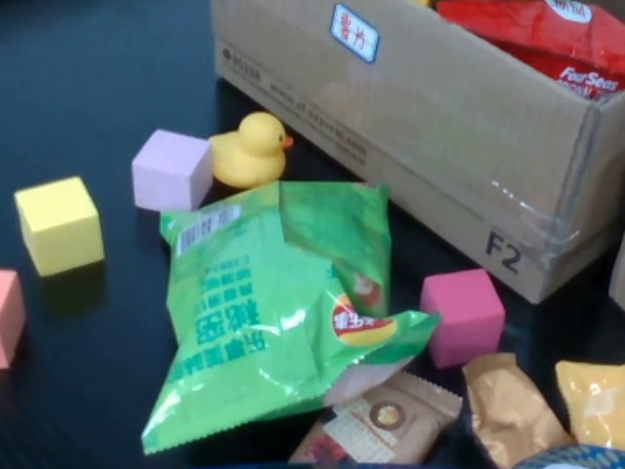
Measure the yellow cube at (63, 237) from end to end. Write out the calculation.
Physical size ~ 5.1 cm
Endpoints: (49, 182), (71, 269)
Size in the image = sqrt((71 - 49)**2 + (269 - 182)**2) = 90 px
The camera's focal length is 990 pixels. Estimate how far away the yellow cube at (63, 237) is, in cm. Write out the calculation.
Distance from the camera = focal length * physical size / size in the image = 990 * 5.1 / 90 = 56.1 cm
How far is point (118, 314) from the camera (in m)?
0.545
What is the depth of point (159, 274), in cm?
57.1
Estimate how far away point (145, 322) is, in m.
0.544
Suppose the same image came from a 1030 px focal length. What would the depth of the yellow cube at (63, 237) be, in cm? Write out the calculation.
Distance from the camera = focal length * physical size / size in the image = 1030 * 5.1 / 90 = 58.4 cm
